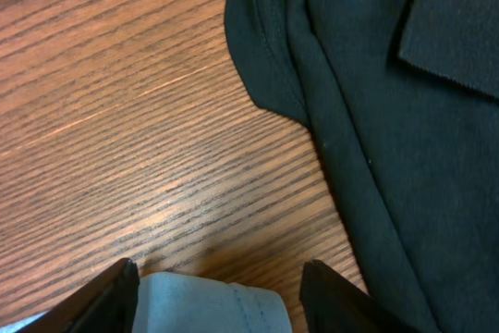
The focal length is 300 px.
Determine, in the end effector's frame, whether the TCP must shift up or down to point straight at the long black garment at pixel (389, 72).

Up.

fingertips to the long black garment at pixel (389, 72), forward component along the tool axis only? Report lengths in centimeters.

5.0 centimeters forward.

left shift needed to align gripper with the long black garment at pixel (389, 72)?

no

